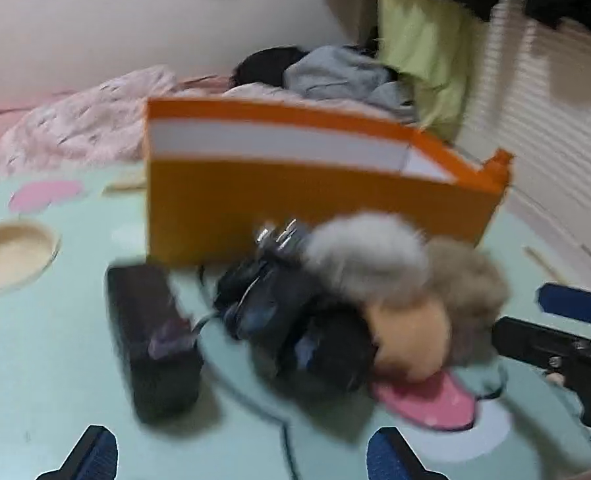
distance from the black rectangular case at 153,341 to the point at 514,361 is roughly 21.6 centimeters
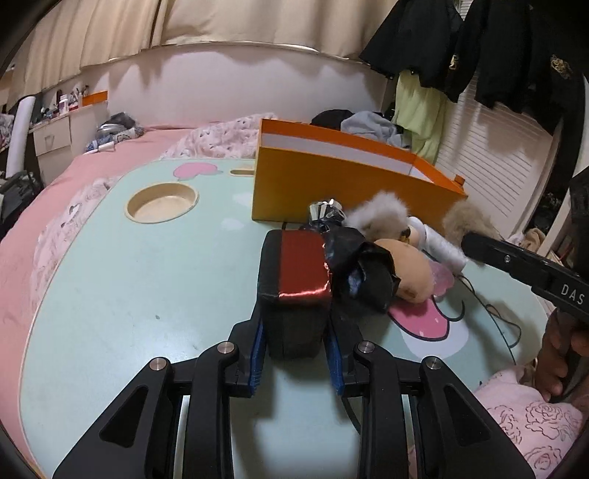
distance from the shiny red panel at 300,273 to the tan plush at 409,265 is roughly 10.3 centimeters
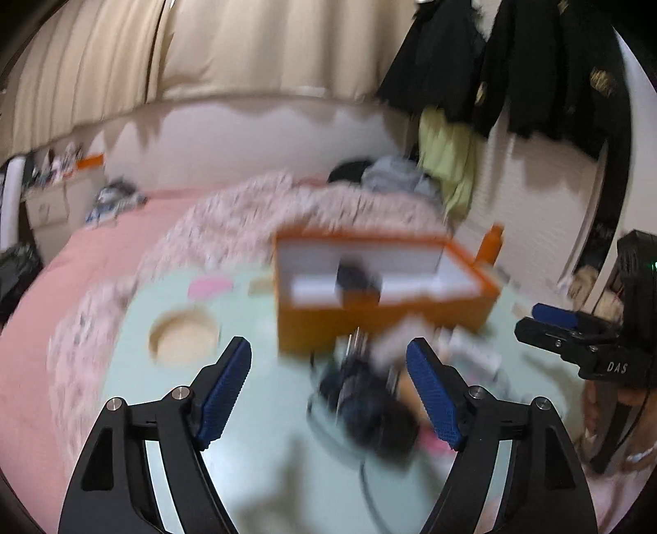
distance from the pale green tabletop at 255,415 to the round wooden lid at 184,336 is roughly 11.9 centimeters
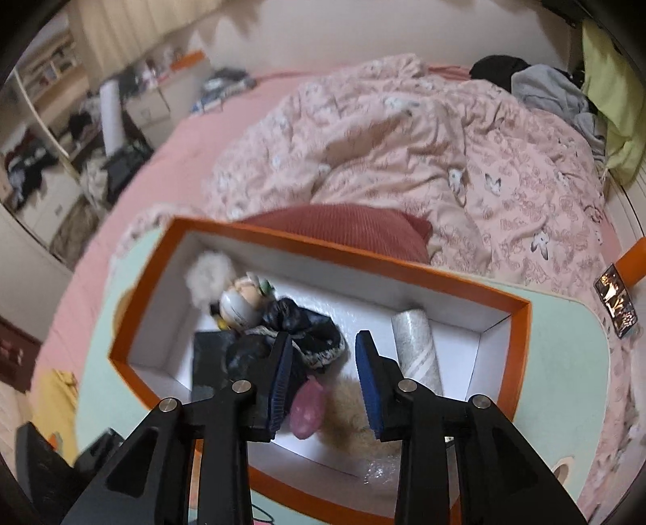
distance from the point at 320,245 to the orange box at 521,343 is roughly 12.0 centimeters
